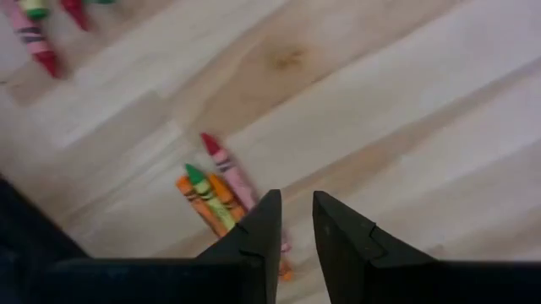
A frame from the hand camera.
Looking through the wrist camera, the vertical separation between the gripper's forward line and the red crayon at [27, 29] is seven centimetres up.
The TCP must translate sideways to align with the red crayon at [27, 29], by thirteen centimetres left.
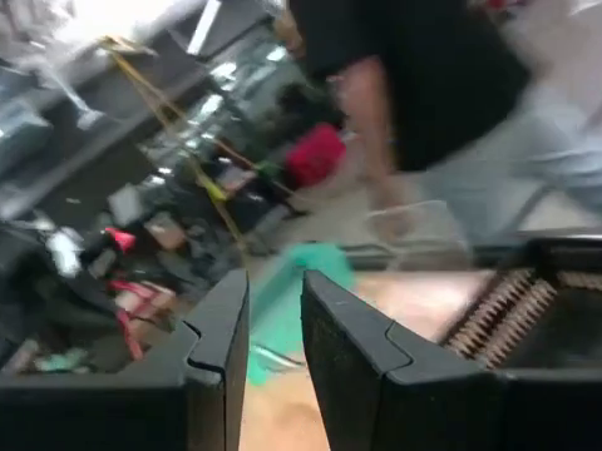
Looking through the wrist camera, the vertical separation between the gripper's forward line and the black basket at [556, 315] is thirteen centimetres down.
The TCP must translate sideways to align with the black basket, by twenty-five centimetres right.
